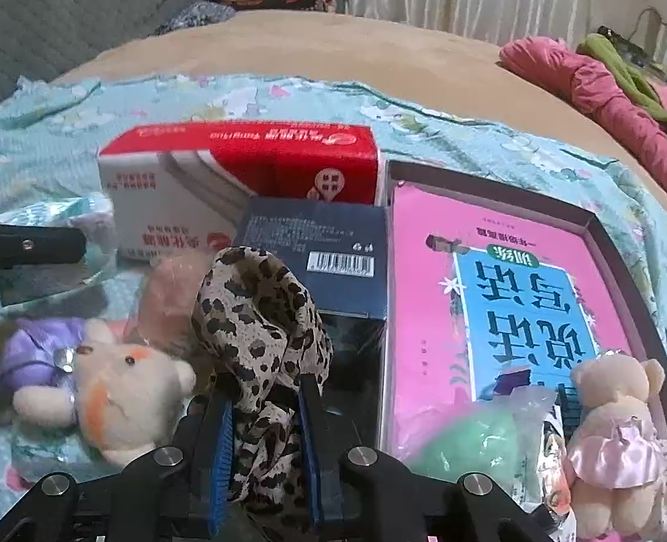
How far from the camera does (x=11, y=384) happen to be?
114mm

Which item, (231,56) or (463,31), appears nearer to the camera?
(231,56)

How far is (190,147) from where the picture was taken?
0.660 ft

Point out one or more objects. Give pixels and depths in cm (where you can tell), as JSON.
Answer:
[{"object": "leopard-print scarf", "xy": [264, 345], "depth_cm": 10.5}, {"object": "shallow dark tray", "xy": [626, 282]}, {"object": "pink skirt", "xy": [622, 432]}]

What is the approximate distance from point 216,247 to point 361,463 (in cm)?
18.7

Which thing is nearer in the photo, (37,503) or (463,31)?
(37,503)

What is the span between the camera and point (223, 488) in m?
0.076

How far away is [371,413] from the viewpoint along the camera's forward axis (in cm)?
18.9

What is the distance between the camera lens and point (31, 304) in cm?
19.4

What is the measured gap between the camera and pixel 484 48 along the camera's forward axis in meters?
1.245

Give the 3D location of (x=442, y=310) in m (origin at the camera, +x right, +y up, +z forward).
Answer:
(0.070, -0.024, 0.233)

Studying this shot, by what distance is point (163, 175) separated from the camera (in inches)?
7.95

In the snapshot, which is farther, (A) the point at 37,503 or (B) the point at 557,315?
(B) the point at 557,315

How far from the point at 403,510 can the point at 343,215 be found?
5.94 inches

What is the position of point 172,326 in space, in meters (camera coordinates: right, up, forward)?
(-0.073, -0.025, 0.158)

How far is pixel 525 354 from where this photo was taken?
0.215m

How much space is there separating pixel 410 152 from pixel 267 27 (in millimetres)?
913

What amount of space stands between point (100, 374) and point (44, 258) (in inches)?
2.64
